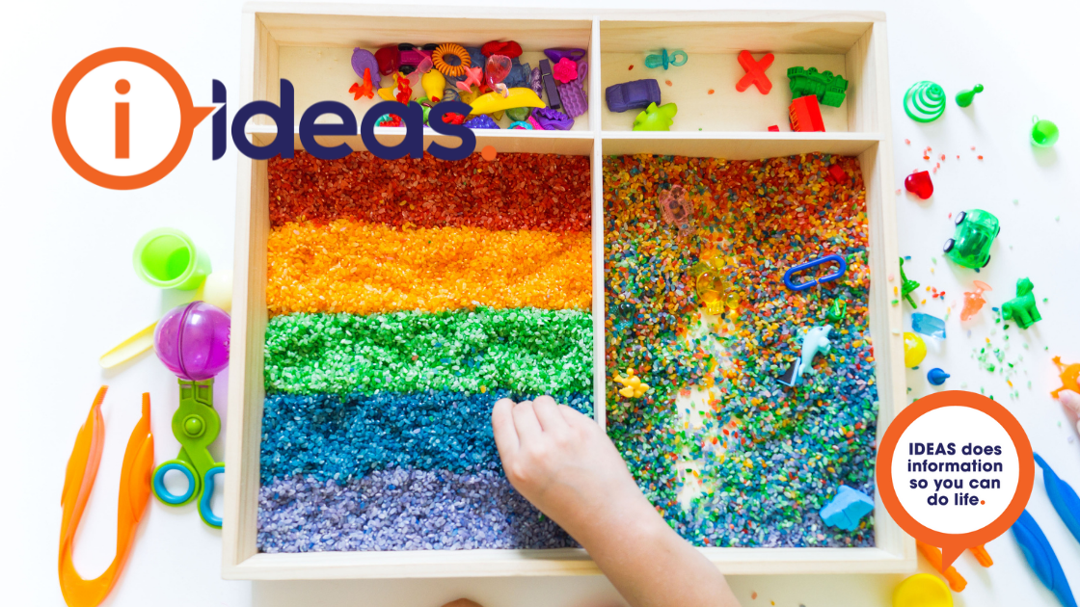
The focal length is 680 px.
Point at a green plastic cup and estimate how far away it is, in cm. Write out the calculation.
Location: (170, 260)
Endpoints: (135, 247), (208, 274)
Size in pixels = √((208 - 135)² + (274 - 247)²) = 78 px
True size ≈ 5.2 cm
Distance from the camera = focal length · true size / size in pixels = 680 · 5.2 / 78 = 45.3 cm
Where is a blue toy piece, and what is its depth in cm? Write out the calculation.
Location: (816, 279)
Endpoints: (784, 282), (847, 262)
Size in pixels = √((847 - 784)² + (282 - 262)²) = 66 px
True size ≈ 4.2 cm
Distance from the camera = focal length · true size / size in pixels = 680 · 4.2 / 66 = 43.3 cm
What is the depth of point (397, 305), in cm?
42.5
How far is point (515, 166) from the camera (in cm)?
44.0
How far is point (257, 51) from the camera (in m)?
0.423
